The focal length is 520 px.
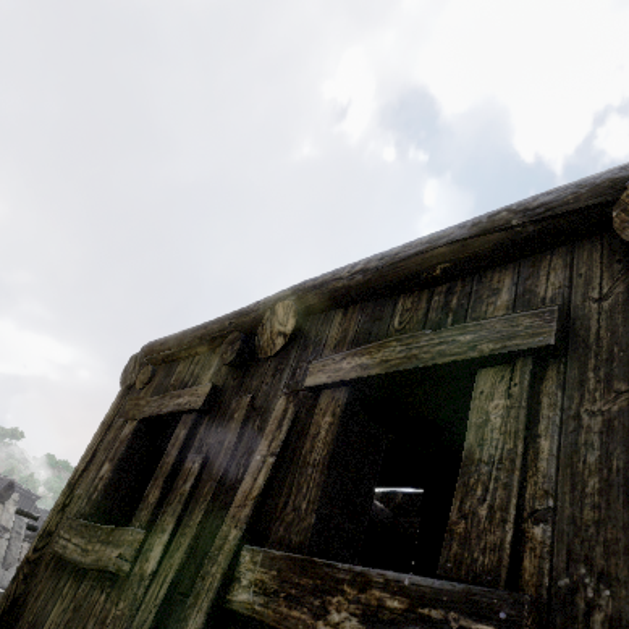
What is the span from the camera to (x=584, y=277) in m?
2.31

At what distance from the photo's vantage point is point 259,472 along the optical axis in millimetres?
2746

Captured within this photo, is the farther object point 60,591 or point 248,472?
point 60,591

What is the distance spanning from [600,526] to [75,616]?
10.4ft

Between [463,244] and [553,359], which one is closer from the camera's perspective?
[553,359]

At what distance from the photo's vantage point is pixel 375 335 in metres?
2.97

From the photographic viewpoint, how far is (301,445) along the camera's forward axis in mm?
2750

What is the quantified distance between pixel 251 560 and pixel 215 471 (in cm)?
86

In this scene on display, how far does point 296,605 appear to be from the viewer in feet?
6.47

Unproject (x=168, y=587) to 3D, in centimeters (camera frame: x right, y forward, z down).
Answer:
(-79, 260, 149)

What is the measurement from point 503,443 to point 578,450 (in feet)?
0.79

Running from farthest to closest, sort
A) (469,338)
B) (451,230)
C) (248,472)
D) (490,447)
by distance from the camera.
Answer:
(451,230), (248,472), (469,338), (490,447)

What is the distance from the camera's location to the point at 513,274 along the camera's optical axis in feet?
8.53

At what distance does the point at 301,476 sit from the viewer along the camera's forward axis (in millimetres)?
2549

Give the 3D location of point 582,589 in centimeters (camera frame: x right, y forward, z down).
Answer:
(77, 150, 80)

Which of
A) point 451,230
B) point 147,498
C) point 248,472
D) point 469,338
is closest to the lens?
point 469,338

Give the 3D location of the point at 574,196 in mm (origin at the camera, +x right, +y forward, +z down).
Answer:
(1158, 2544, -512)

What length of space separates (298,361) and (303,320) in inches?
13.9

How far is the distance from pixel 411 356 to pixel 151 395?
289cm

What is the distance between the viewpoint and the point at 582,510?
1.65 m

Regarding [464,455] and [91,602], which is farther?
[91,602]

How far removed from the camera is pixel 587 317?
2152 millimetres

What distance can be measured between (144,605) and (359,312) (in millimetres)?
2099
